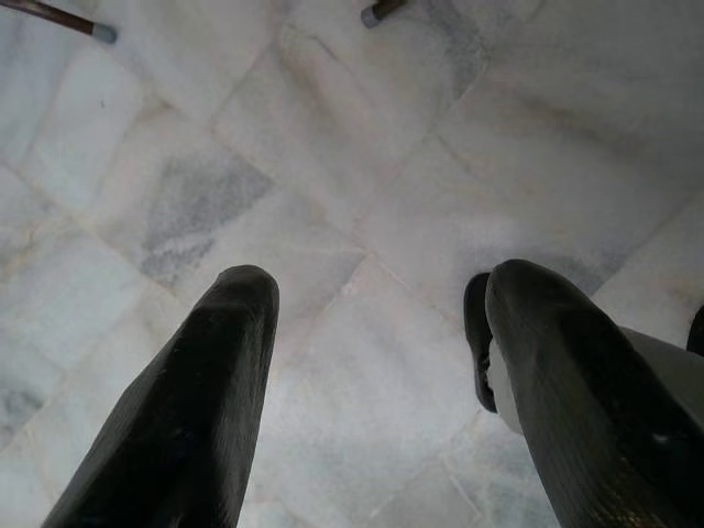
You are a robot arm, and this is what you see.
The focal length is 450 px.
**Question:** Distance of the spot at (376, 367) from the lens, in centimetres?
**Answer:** Somewhere near 66.3 cm.

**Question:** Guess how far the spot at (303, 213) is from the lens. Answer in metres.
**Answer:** I'd estimate 0.677 m.

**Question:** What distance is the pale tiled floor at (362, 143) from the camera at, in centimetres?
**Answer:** The camera is 66.3 cm from the pale tiled floor at (362, 143).

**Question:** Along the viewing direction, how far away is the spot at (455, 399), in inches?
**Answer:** Approximately 25.3 in.

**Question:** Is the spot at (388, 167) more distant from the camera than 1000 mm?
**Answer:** No

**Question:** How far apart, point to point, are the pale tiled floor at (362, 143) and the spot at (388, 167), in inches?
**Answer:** Straight line: 2.1 in.

